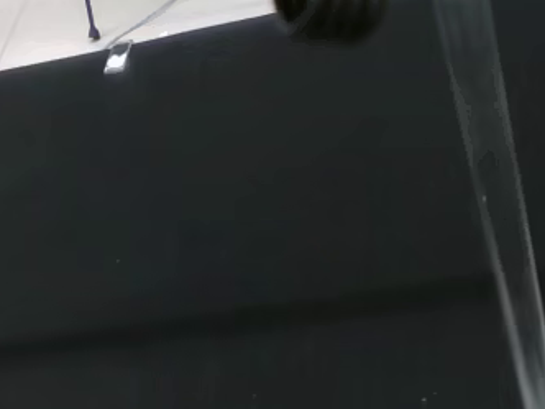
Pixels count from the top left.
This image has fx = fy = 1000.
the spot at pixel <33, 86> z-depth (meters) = 0.874
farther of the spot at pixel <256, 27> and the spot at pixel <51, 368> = spot at pixel <256, 27>
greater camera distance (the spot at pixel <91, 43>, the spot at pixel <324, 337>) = spot at pixel <91, 43>
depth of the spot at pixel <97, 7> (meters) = 2.596
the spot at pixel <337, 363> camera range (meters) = 0.563
